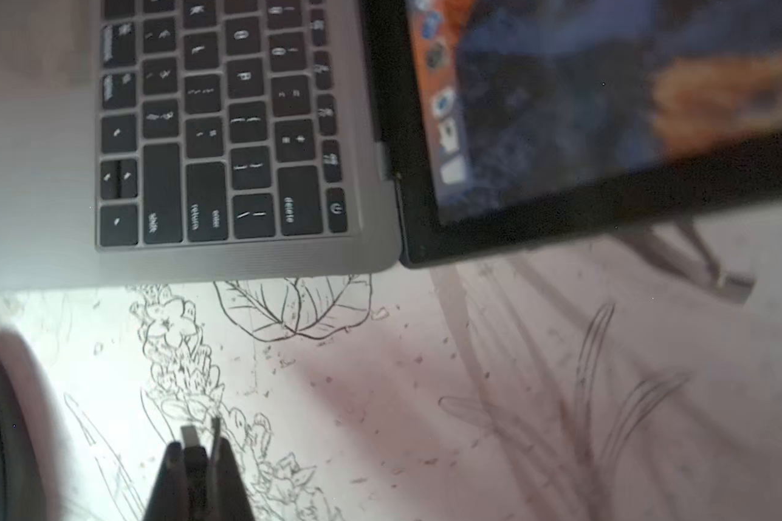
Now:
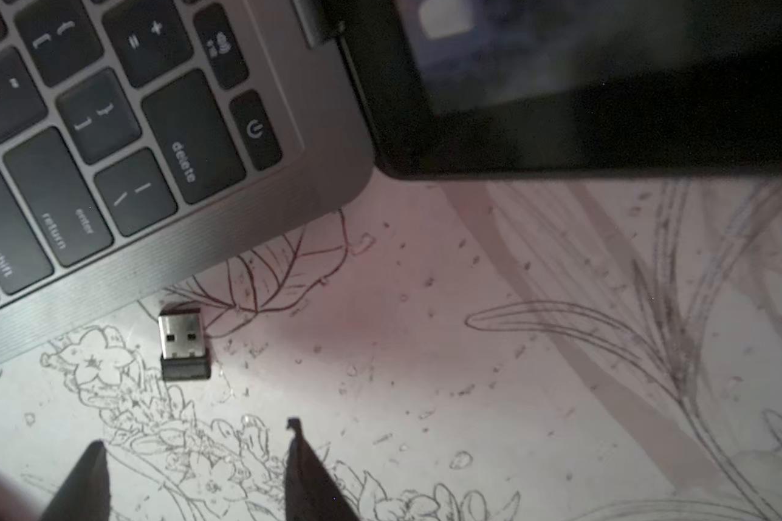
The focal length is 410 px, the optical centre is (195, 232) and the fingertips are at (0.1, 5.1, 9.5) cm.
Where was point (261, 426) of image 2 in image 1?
[267, 428]
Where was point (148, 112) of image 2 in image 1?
[279, 176]
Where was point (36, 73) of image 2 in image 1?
[227, 133]
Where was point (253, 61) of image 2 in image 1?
[346, 173]
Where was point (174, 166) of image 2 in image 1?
[282, 210]
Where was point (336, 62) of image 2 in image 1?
[391, 192]
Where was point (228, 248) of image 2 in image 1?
[294, 270]
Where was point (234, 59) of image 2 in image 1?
[336, 169]
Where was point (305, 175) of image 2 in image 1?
[356, 246]
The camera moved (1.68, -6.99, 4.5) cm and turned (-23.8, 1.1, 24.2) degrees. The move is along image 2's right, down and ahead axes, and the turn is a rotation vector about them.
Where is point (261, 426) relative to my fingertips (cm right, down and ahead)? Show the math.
Match in image 1: (267, 428)
Lens distortion: small
With the camera's turn undone = (267, 428) rotated by (23.8, -1.1, -24.2) degrees = (287, 209)
Disparity in y = 209 - 426 = -217 px
Pixels from centre = 209 - 232 = -23 px
Depth = (focal length * move down - pixels from centre * move ahead) / disparity = (410 * (-6.99) - (-23) * 4.5) / (-217) = (-2865.9 - (-103.5)) / (-217) = -2762.4 / (-217) = 12.7 cm
Right of the camera ≈ 2.1 cm
Down from the camera ≈ 5.7 cm
From the fingertips = (right, down, depth) - fingertips = (2.1, 5.7, 12.7) - (0.1, 5.1, 9.5) = (2.0, 0.6, 3.2) cm
Would the fingertips close on that exact spot? no
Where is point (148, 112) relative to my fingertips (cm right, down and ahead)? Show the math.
Match in image 1: (279, 176)
Lens distortion: small
With the camera's turn undone = (279, 176) rotated by (23.8, -1.1, -24.2) degrees = (209, -50)
Disparity in y = -50 - 112 = -162 px
Pixels from centre = -50 - 232 = -282 px
Depth = (focal length * move down - pixels from centre * move ahead) / disparity = (410 * (-6.99) - (-282) * 4.5) / (-162) = (-2865.9 - (-1269)) / (-162) = -1596.9 / (-162) = 9.9 cm
Right of the camera ≈ -1.1 cm
Down from the camera ≈ -2.7 cm
From the fingertips = (right, down, depth) - fingertips = (-1.1, -2.7, 9.9) - (0.1, 5.1, 9.5) = (-1.2, -7.8, 0.4) cm
Would the fingertips close on that exact spot? no
